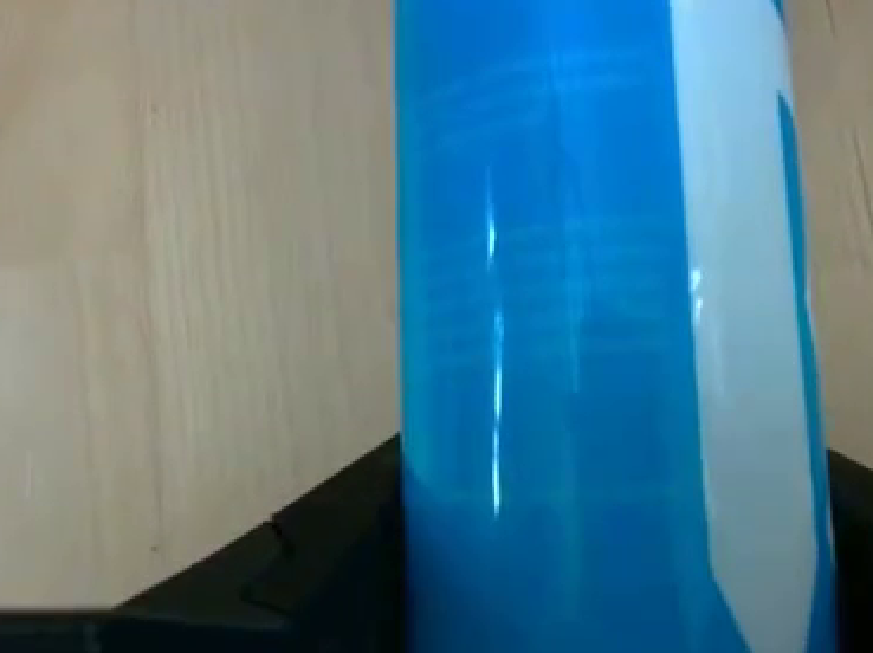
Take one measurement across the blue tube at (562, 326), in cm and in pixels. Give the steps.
Actual span ≈ 4.1 cm
Endpoints: (403, 330), (807, 320)
Span in pixels = √((807 − 403)² + (330 − 320)²) = 404 px
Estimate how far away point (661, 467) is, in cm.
6.9
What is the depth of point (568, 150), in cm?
7.3
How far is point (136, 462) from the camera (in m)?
0.11
